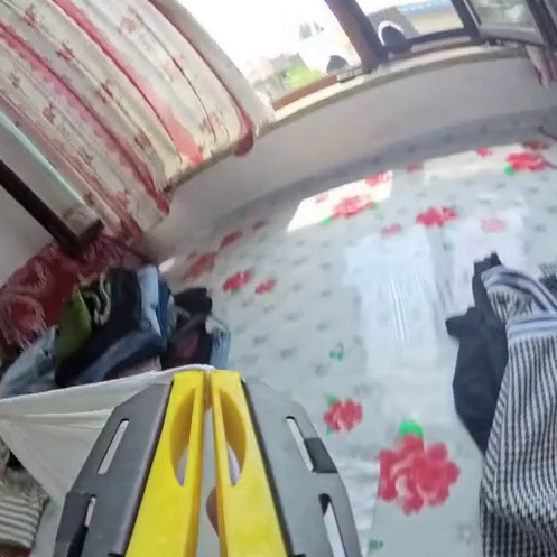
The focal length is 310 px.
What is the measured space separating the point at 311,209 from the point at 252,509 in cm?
124.3

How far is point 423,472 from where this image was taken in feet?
1.271

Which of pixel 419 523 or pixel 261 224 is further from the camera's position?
pixel 261 224

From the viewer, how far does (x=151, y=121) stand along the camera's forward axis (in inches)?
52.32

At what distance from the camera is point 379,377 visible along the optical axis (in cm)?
55.7

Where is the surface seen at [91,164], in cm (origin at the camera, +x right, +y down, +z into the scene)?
(-89.0, -64.7, 141.8)

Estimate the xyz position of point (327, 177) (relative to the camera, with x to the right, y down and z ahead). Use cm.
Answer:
(22.0, -43.5, 138.0)

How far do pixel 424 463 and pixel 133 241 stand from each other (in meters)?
1.708

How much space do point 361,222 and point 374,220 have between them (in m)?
0.043

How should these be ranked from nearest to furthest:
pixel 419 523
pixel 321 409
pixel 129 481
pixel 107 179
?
pixel 129 481 → pixel 419 523 → pixel 321 409 → pixel 107 179

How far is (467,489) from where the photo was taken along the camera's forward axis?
0.340 metres

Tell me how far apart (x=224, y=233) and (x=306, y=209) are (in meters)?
0.423

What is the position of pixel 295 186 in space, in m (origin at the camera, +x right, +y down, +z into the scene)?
(0.085, -0.412, 1.445)

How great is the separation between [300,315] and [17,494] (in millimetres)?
1018

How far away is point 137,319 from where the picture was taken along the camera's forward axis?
63.2 centimetres

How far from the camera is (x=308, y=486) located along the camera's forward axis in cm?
6.5

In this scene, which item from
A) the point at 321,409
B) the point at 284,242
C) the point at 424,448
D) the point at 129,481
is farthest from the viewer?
the point at 284,242

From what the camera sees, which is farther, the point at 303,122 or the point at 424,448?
the point at 303,122

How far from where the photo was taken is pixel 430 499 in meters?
0.350

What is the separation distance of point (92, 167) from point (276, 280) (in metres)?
1.183

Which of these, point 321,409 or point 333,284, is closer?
point 321,409

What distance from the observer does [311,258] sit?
3.206 feet

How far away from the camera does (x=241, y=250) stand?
1.267m
